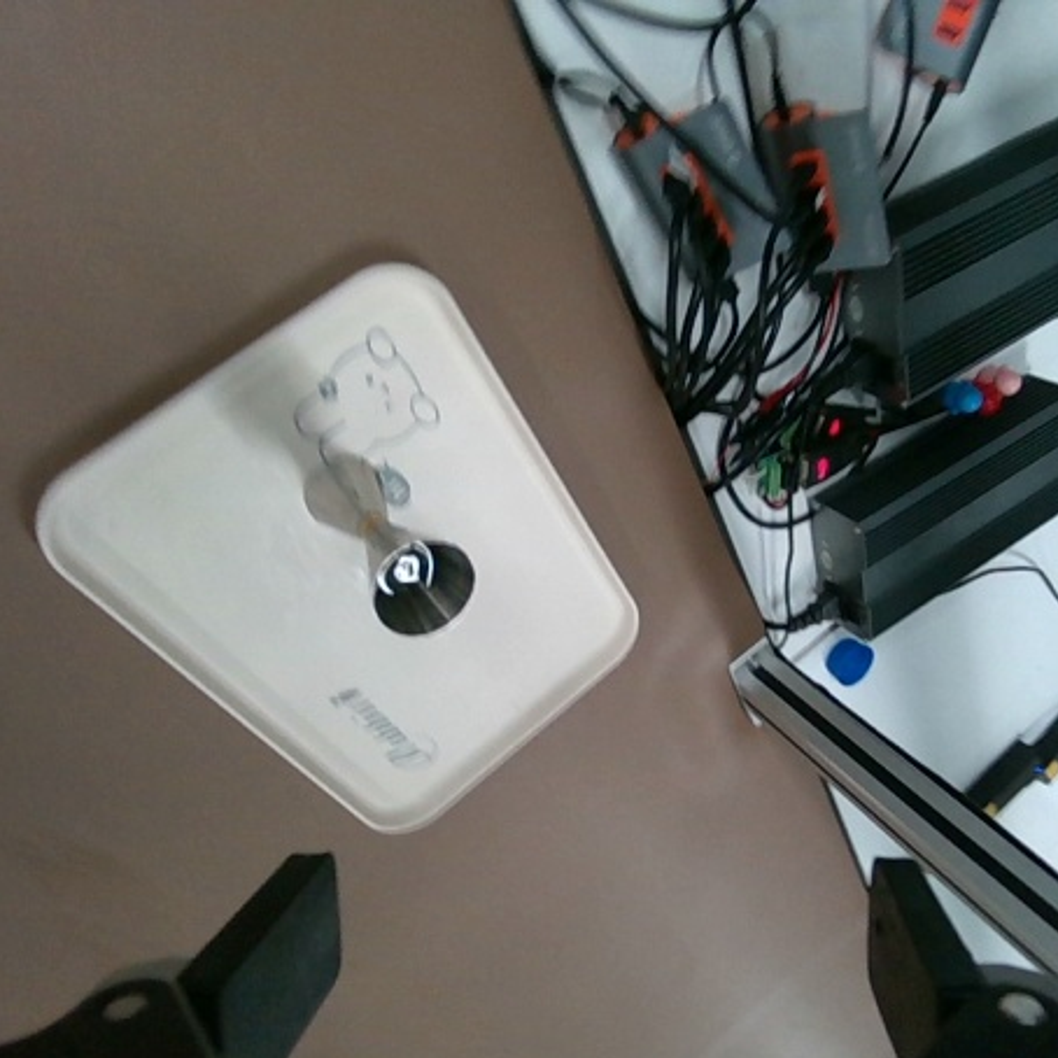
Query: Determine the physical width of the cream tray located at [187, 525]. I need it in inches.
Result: roughly 8.8 in
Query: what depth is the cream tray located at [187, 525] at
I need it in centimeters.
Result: roughly 43.2 cm
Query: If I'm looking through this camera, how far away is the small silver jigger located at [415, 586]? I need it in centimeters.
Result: roughly 38.0 cm
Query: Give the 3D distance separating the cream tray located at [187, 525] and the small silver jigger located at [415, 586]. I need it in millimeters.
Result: roughly 138 mm
